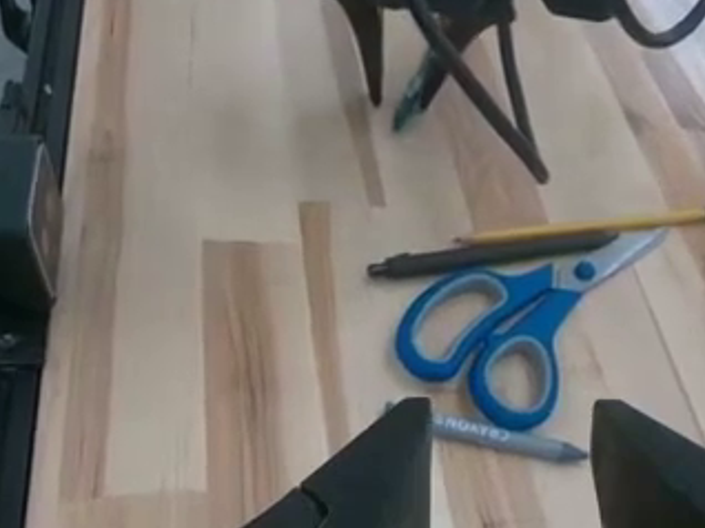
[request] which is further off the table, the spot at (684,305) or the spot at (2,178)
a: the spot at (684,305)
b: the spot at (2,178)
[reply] b: the spot at (2,178)
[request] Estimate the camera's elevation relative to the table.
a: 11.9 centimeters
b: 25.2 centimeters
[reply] b: 25.2 centimeters
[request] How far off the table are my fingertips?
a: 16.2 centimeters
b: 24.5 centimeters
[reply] a: 16.2 centimeters
